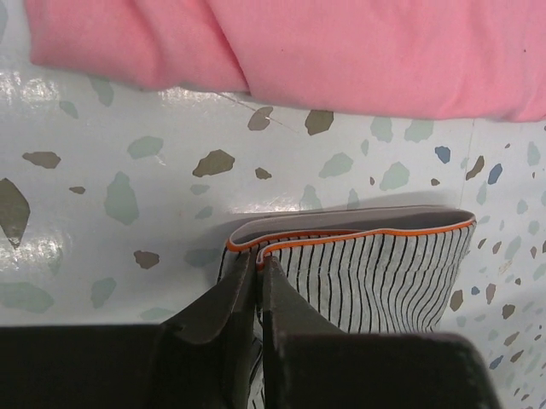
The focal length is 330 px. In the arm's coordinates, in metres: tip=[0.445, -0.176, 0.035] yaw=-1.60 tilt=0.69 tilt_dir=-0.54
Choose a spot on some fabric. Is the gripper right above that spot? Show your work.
Fabric: at (418, 59)
Where the gripper would land: (249, 249)
Gap right in the image ≈ 0.087 m
Gap up in the image ≈ 0.093 m
Image right, in the arm's axes = (cos(yaw), sin(yaw)) = (cos(-1.60), sin(-1.60)) = (-0.029, -1.000)
Image up, in the arm's axes = (-sin(yaw), cos(yaw)) = (1.000, -0.029)
Move = gap right · image right + gap up · image up = 0.087 · (-0.029, -1.000) + 0.093 · (1.000, -0.029) = (0.090, -0.090) m
Target = tip + move = (0.445, -0.176) + (0.090, -0.090) = (0.535, -0.266) m
Length of the move = √(0.090² + (-0.090)²) = 0.127 m
Lined up (within 0.02 m)? 0.127 ≥ 0.02, so no
